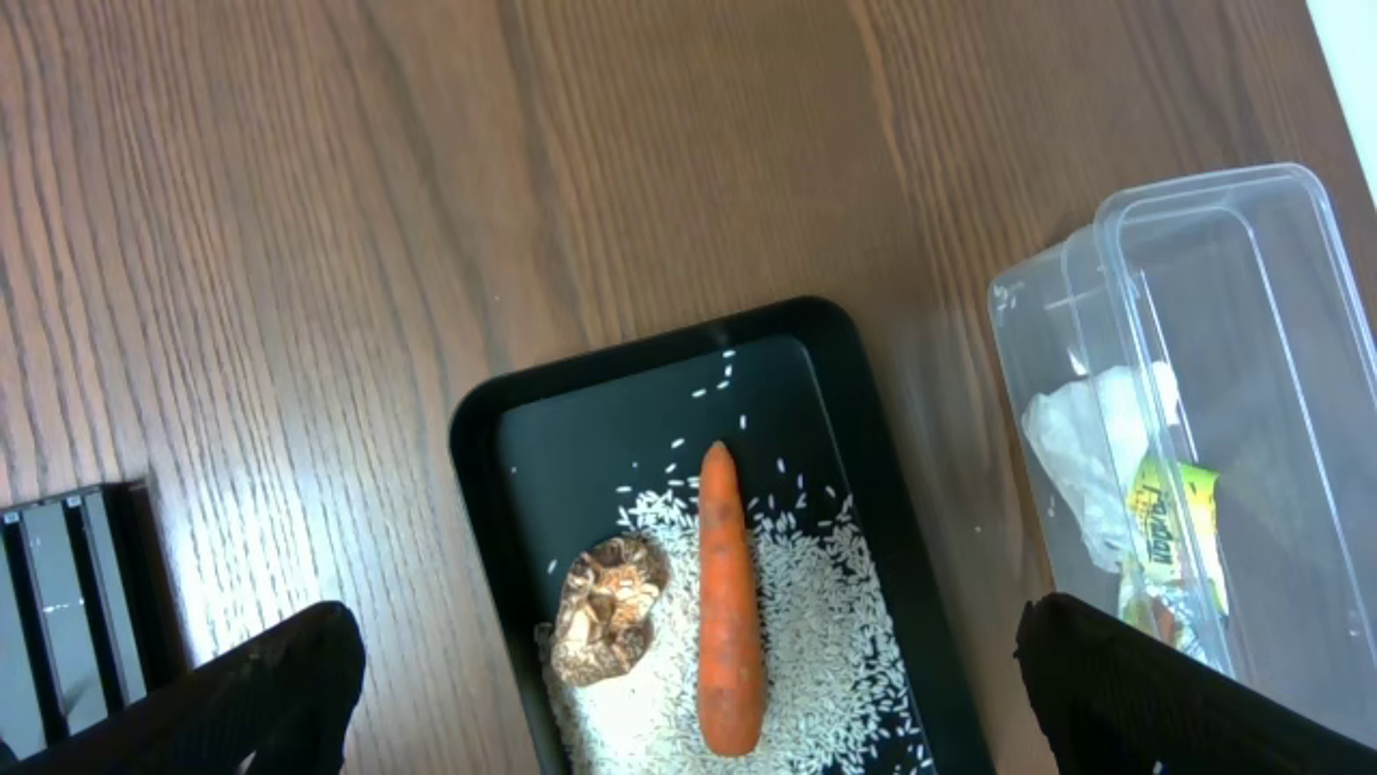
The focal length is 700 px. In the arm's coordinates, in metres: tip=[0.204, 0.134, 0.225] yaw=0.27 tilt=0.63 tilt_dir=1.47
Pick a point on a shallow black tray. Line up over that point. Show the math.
Shallow black tray: at (566, 429)
Going straight down, the gripper lands at: (559, 525)
Offset right in the image ≈ 0.002 m
Offset up in the image ≈ 0.043 m
Image right, in the arm's axes = (cos(yaw), sin(yaw)) = (cos(0.27), sin(0.27)) = (0.964, 0.267)
Image up, in the arm's axes = (-sin(yaw), cos(yaw)) = (-0.267, 0.964)
Move = offset right × image right + offset up × image up = 0.002 × (0.964, 0.267) + 0.043 × (-0.267, 0.964) = (-0.010, 0.042) m
New position = tip + move = (0.204, 0.134) + (-0.010, 0.042) = (0.194, 0.176) m
Length of the move = √((-0.010)² + 0.042²) = 0.043 m
Lined up to begin with (within 0.02 m)? 0.043 ≥ 0.02, so no
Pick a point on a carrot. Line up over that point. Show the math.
Carrot: at (728, 616)
Going straight down, the gripper lands at: (559, 525)
Offset right in the image ≈ 0.073 m
Offset up in the image ≈ -0.040 m
Image right, in the arm's axes = (cos(yaw), sin(yaw)) = (cos(0.27), sin(0.27)) = (0.964, 0.267)
Image up, in the arm's axes = (-sin(yaw), cos(yaw)) = (-0.267, 0.964)
Move = offset right × image right + offset up × image up = 0.073 × (0.964, 0.267) + (-0.040) × (-0.267, 0.964) = (0.081, -0.019) m
New position = tip + move = (0.204, 0.134) + (0.081, -0.019) = (0.285, 0.115) m
Length of the move = √(0.081² + (-0.019)²) = 0.083 m
Lined up to begin with (within 0.02 m)? 0.083 ≥ 0.02, so no
